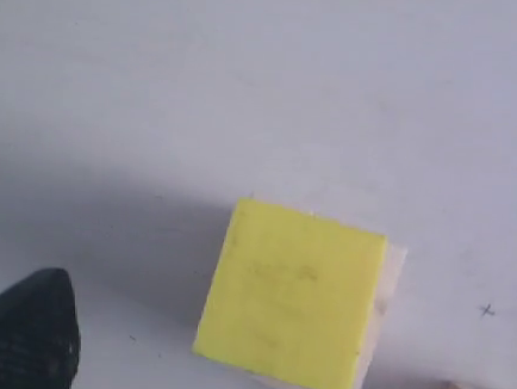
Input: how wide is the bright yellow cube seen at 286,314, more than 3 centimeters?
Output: Yes
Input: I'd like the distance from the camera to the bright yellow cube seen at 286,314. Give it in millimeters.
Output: Roughly 218 millimeters from the viewpoint.
